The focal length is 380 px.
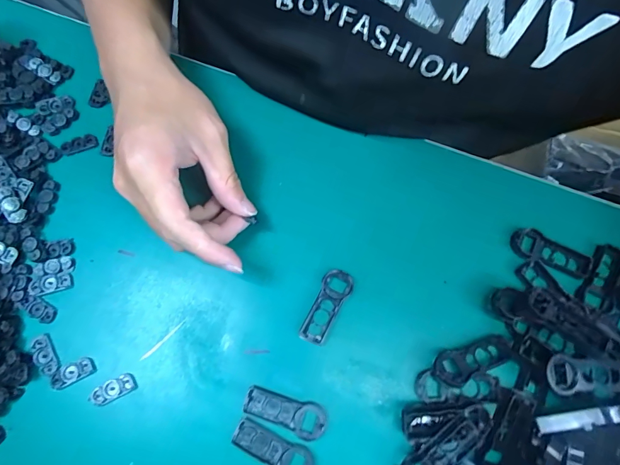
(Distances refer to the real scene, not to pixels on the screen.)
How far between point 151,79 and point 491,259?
0.875ft

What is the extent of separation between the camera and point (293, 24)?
0.799ft

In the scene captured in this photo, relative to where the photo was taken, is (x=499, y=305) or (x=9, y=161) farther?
(x=9, y=161)

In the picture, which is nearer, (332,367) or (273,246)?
(332,367)

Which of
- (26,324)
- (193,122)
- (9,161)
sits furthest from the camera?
(9,161)

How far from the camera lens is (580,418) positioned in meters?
0.22

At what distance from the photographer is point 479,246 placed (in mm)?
284

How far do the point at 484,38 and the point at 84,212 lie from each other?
0.984 feet

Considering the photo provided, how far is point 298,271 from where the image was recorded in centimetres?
28.8

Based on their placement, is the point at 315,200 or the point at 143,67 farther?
the point at 315,200

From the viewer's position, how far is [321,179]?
30.7cm

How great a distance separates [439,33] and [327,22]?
7.0 cm

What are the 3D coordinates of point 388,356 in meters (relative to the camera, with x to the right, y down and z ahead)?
(0.055, 0.087, 0.266)

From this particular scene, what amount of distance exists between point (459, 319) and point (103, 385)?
24.9 centimetres

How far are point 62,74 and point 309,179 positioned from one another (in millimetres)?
231

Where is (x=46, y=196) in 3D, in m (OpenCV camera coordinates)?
(-0.203, -0.028, 0.290)

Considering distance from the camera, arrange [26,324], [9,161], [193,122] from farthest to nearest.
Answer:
[9,161]
[26,324]
[193,122]

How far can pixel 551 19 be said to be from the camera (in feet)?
0.64

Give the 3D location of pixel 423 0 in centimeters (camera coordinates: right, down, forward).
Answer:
(6.1, -12.5, 20.5)

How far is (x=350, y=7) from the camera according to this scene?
22.8 cm

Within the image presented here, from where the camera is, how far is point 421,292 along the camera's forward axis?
278mm

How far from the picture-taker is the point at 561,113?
284 millimetres

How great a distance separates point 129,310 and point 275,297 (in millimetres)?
105
